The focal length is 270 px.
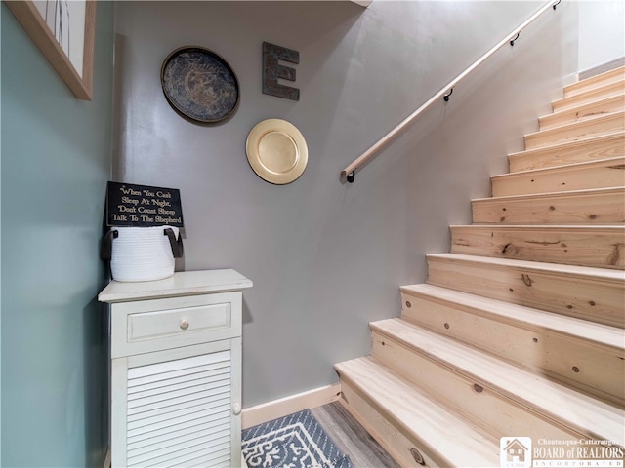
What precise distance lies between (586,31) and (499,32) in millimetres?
1366

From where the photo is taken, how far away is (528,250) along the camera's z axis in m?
1.46

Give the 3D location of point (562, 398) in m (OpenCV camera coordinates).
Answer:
(0.82, 0.54, 0.89)

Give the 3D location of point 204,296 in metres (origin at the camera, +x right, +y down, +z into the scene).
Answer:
(-0.36, 0.21, 0.90)

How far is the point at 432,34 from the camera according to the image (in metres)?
1.79

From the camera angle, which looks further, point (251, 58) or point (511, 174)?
point (511, 174)

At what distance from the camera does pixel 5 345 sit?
0.42 m

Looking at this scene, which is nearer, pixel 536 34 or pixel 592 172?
pixel 592 172

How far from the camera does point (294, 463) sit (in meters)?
1.07

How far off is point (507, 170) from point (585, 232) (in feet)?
3.55

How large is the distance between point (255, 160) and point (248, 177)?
9cm

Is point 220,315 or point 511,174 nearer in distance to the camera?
point 220,315

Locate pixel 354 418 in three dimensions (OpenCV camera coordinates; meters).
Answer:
(0.21, 0.92, 1.34)

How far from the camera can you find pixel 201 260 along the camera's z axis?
1170 millimetres

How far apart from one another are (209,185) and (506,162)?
89.0 inches

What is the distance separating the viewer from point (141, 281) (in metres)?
0.93

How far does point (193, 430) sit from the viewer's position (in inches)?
35.4

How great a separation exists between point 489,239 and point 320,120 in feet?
4.13

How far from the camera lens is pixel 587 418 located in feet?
2.60

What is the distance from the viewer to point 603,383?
886 mm

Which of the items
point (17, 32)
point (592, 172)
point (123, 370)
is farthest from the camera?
point (592, 172)

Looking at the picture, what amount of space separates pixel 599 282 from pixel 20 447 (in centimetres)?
173

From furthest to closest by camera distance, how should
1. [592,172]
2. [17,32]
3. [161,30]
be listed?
[592,172] > [161,30] > [17,32]
